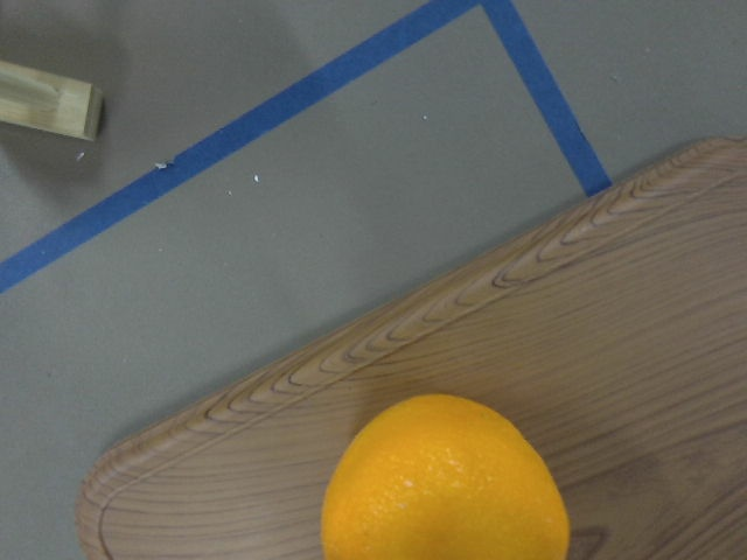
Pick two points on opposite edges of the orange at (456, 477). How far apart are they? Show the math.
True span ≈ 6.5 cm
Opposite edges: (332, 477), (551, 477)
Span in pixels = 551 - 332 = 219 px
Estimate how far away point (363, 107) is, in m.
0.20
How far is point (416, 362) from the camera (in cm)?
19.2
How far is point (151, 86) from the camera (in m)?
0.20
